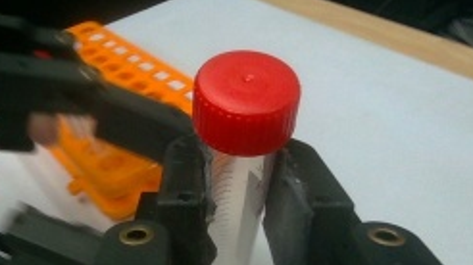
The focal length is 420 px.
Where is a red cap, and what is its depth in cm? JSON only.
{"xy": [245, 87], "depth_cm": 7.2}
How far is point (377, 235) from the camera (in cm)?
6.9
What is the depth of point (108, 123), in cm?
16.2
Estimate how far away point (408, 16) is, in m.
1.504
